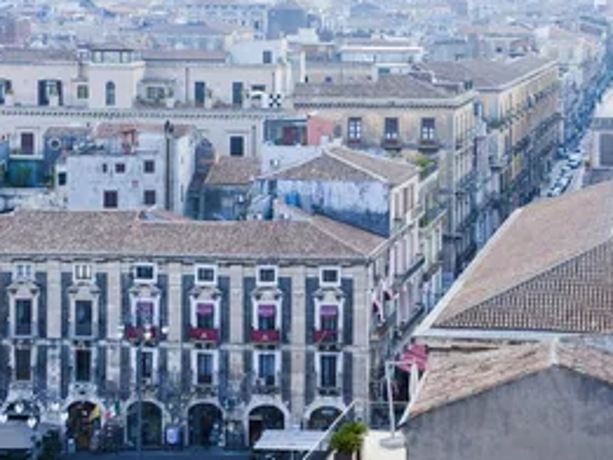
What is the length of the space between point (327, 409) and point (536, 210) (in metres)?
12.9

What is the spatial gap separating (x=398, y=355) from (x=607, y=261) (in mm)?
23694

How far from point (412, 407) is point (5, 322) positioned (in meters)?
31.0

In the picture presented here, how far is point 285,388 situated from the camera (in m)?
67.9

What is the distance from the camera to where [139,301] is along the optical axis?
68061mm

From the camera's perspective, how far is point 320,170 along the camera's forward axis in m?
74.2

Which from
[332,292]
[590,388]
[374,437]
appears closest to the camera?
[590,388]

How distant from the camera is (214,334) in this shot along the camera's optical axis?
2671 inches

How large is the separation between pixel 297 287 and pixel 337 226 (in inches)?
187

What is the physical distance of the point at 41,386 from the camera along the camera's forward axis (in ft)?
224

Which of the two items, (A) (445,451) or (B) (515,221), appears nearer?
(A) (445,451)

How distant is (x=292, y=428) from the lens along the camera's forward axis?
67.3 meters

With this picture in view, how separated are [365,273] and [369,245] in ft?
9.91

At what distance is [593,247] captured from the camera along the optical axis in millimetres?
51228

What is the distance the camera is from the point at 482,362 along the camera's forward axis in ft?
141

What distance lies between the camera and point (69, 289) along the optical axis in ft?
224

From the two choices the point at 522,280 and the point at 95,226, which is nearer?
the point at 522,280

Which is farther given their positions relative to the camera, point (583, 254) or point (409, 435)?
point (583, 254)

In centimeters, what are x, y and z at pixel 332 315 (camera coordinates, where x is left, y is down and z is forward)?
(-90, 299, 6771)

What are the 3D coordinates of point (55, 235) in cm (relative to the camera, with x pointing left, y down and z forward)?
(904, 21, 6943)

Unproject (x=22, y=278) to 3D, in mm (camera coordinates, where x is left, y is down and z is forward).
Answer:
(10062, 1707, 68391)

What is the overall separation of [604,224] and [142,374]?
18338 mm

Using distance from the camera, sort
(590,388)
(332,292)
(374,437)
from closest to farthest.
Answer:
(590,388) < (374,437) < (332,292)
